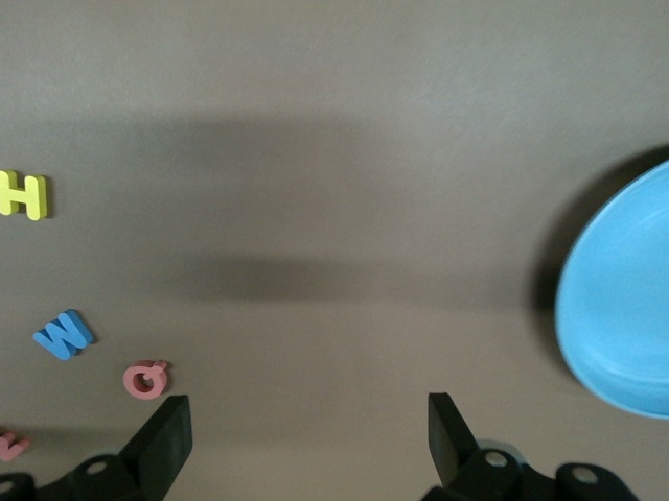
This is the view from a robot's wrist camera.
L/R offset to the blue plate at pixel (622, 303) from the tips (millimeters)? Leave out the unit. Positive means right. 215
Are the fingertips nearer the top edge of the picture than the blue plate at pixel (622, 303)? no
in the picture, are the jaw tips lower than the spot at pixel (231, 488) no
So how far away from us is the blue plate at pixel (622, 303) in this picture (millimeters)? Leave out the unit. 284
